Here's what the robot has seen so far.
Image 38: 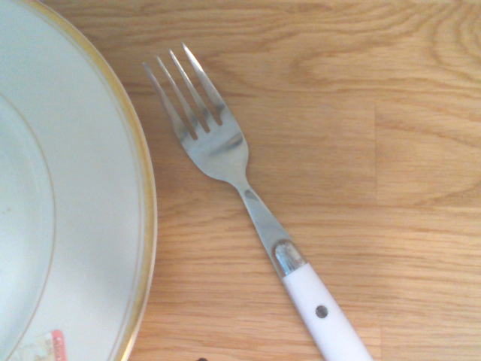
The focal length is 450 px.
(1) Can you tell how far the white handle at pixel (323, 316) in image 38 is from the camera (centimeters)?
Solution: It's roughly 19.2 cm from the lens.
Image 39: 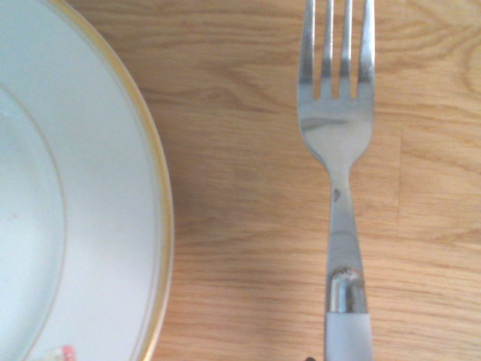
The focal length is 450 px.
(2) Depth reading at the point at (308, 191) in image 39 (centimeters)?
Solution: Depth: 21.0 cm.
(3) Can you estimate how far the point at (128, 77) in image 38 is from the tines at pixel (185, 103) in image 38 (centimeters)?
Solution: I get 3.3 cm.
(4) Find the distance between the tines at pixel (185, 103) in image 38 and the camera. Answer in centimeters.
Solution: Looks like 22.7 cm.
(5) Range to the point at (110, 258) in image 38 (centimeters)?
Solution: I'd estimate 18.8 cm.
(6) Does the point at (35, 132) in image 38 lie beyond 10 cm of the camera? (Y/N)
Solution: Y
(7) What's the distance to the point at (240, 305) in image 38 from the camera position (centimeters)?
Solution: Approximately 20.5 cm.
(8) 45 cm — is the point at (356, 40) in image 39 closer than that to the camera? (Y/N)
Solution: Y
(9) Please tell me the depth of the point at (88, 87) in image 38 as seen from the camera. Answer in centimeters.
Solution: Roughly 20.4 cm.
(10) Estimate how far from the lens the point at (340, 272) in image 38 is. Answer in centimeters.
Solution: 20.6 cm.
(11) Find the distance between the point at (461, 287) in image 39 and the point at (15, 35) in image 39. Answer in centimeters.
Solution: Looks like 22.1 cm.
